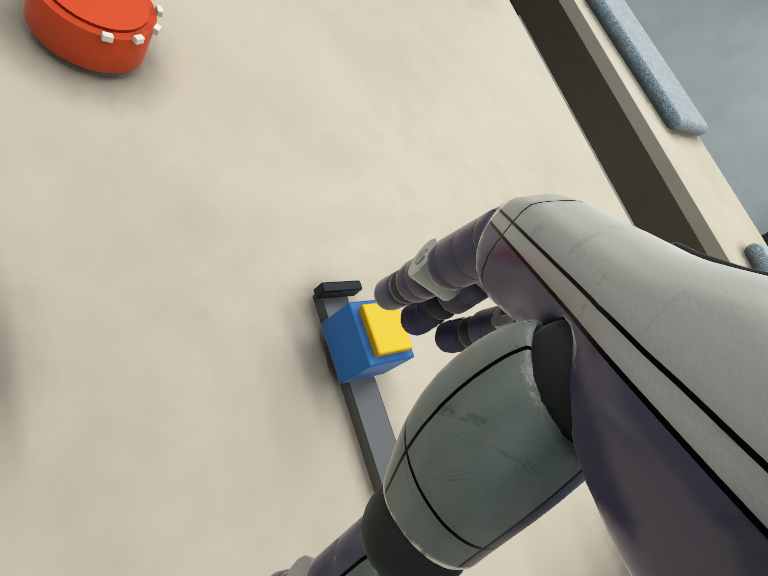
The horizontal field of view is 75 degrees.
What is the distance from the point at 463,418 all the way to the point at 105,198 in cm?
38.6

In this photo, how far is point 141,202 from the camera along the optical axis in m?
0.400

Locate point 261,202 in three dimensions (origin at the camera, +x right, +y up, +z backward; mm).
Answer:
(-116, 81, -475)

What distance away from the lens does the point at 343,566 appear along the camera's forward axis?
103mm

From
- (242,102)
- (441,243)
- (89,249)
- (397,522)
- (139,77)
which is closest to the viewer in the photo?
(397,522)

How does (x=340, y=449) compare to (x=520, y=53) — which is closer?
(x=340, y=449)

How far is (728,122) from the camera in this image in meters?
3.175

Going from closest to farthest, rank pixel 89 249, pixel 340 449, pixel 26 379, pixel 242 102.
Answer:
1. pixel 26 379
2. pixel 89 249
3. pixel 340 449
4. pixel 242 102

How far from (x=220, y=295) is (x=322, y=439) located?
14.2 centimetres

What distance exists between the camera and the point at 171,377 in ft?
1.162

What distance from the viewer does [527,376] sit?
0.079 meters

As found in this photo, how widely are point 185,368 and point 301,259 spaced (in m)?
0.154

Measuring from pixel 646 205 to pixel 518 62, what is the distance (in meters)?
1.199

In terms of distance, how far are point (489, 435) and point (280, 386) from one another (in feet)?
1.118

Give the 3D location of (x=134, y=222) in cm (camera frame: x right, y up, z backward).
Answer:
(-19.3, 5.1, -38.9)

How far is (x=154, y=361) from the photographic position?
13.86 inches

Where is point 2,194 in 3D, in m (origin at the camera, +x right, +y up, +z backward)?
(-0.259, 0.063, -0.341)

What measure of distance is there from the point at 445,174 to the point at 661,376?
0.657m

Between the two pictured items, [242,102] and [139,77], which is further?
[242,102]

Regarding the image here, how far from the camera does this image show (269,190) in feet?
1.599

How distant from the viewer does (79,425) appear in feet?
1.013

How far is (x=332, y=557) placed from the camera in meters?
0.108

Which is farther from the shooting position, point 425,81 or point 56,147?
point 425,81
